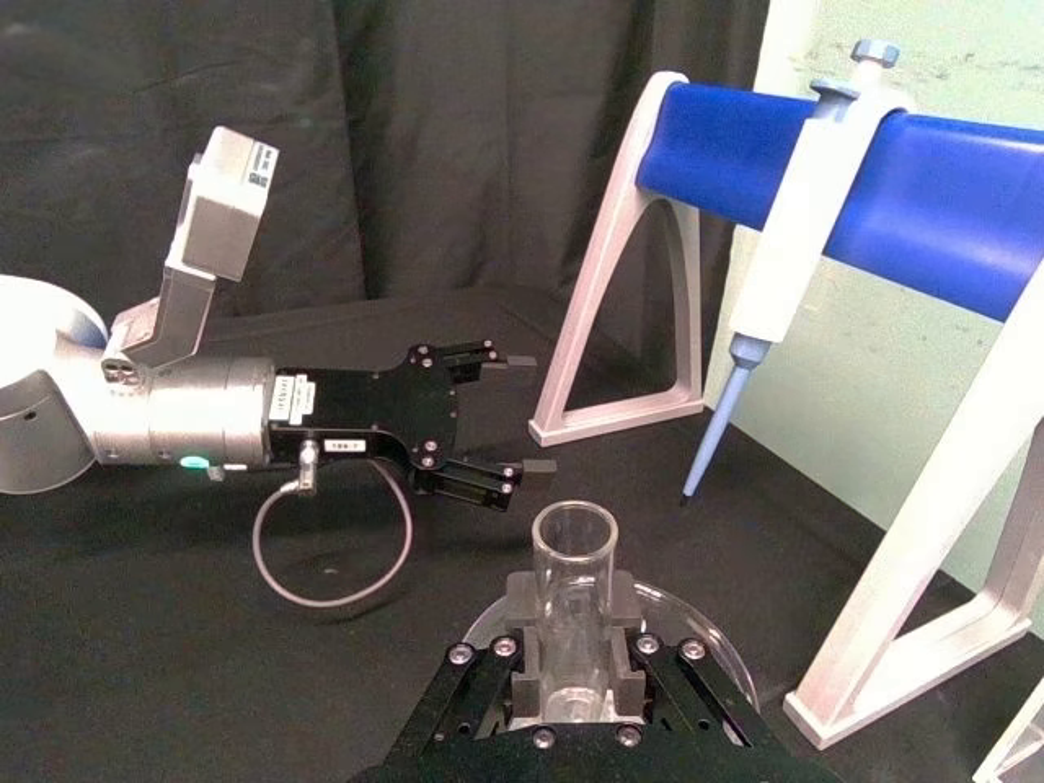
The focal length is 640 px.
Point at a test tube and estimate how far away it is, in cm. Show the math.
Pixel: (575, 530)
Edge pixels: (539, 611), (609, 611)
Span in the image = 609 - 539 = 70 px
Physical span ~ 1.5 cm
Depth = focal length * physical span / span in the image = 640 * 1.5 / 70 = 13.7 cm
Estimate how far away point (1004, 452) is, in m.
0.24
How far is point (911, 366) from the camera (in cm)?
70.9
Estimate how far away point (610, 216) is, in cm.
45.2
